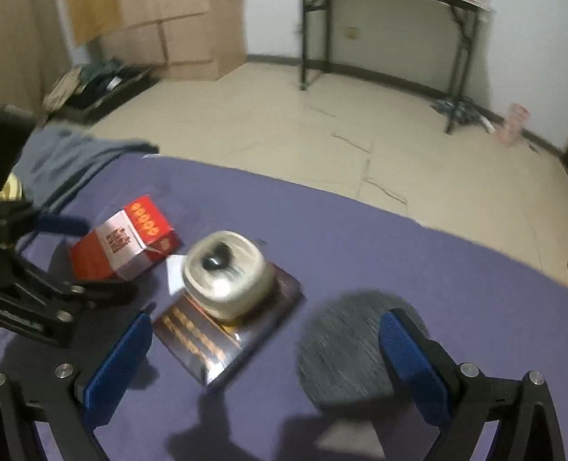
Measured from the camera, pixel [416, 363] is 7.4 cm away.
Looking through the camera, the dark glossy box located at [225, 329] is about 15.0 cm away.
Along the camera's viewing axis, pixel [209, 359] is 14.1 cm out.
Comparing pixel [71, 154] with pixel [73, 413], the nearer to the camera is pixel [73, 413].
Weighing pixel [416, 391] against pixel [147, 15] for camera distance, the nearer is pixel [416, 391].
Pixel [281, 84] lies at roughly 137.5 cm from the camera.
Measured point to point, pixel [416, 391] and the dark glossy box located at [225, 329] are 11.2 cm apart.
